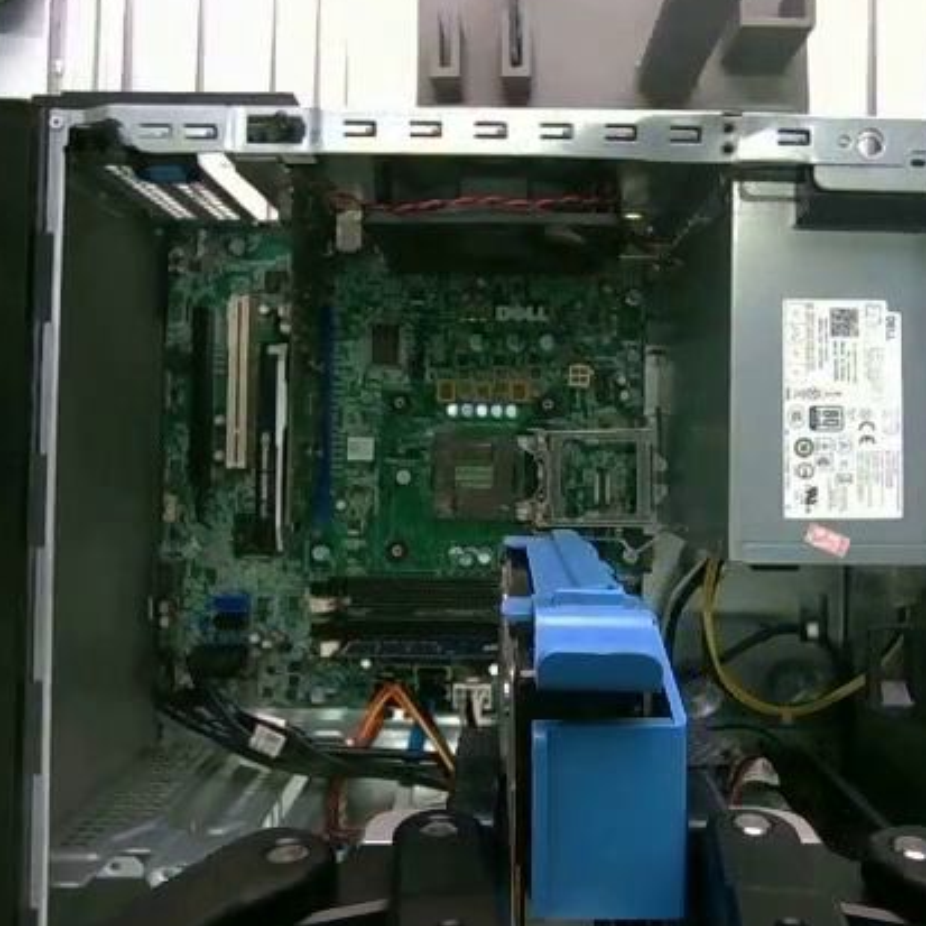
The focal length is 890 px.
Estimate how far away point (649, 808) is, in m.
0.119
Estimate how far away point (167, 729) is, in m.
0.448
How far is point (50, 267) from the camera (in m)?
0.300
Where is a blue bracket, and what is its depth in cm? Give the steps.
Pixel: (608, 774)
Edges: (532, 732), (683, 719)
Apparent size = √((683 − 532)² + (732 − 719)²) = 152 px
Real size ≈ 2.1 cm
Distance = focal length × real size ÷ apparent size = 890 × 2.1 ÷ 152 = 12.3 cm
